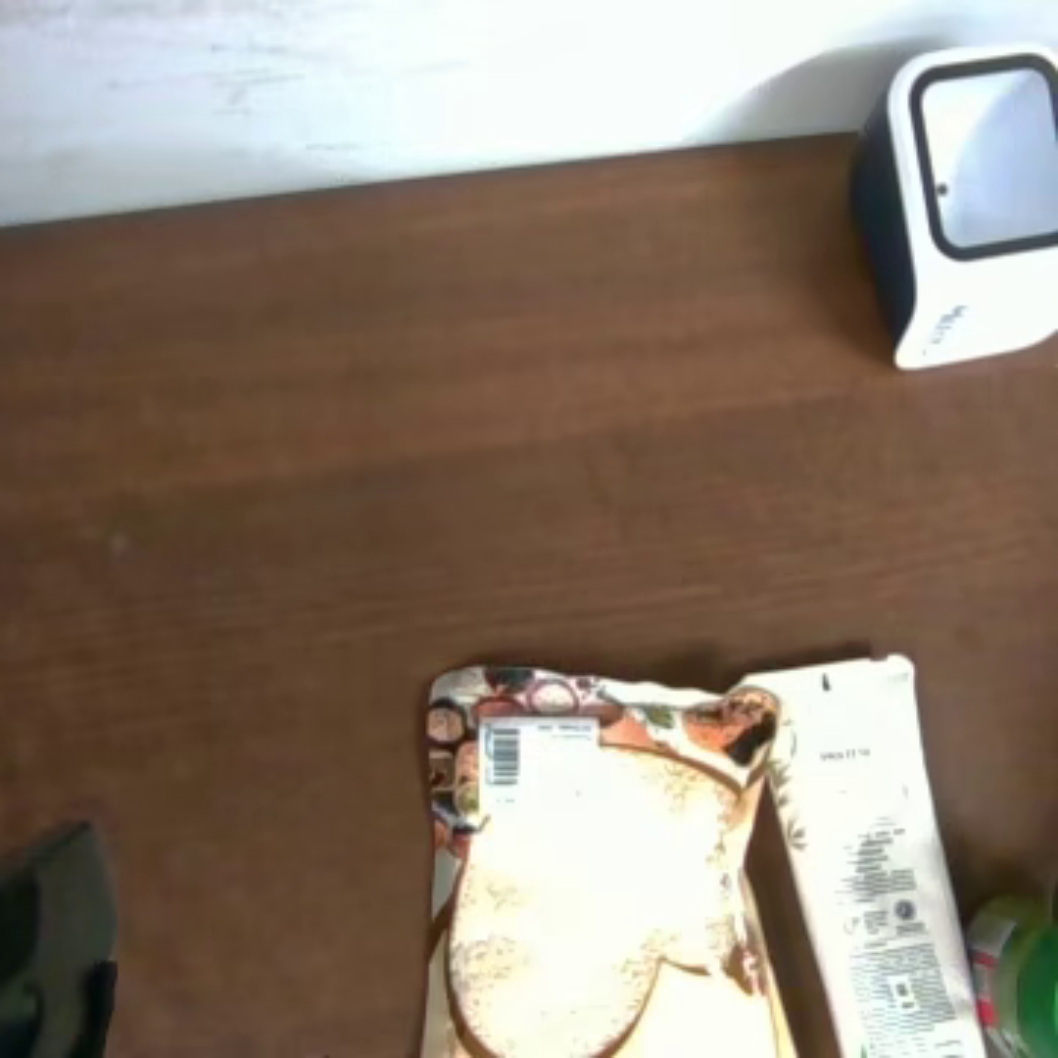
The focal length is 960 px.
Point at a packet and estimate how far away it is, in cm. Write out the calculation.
Position in the image: (598, 774)
Edge pixels: (433, 862), (742, 862)
Size in pixels = 742 - 433 = 309 px
True size ~ 12.7 cm
Distance from the camera = focal length * true size / size in pixels = 960 * 12.7 / 309 = 39.5 cm
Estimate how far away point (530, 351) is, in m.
0.469
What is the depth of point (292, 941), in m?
0.390
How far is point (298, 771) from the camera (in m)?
0.409
